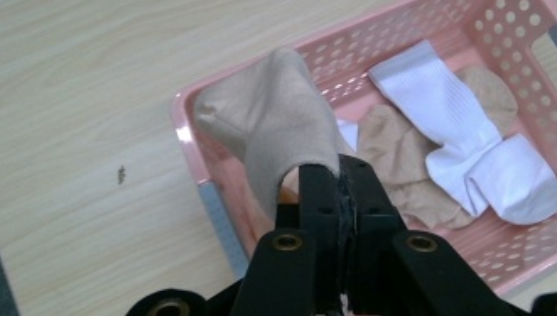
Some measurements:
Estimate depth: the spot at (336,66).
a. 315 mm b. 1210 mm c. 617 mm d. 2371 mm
a
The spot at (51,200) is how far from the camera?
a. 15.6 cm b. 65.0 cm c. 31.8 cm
c
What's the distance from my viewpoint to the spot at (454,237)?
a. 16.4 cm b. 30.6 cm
b
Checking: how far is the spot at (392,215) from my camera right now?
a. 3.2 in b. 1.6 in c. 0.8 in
a
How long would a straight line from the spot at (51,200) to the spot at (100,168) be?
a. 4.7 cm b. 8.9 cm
a
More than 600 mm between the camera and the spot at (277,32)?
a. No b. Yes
a
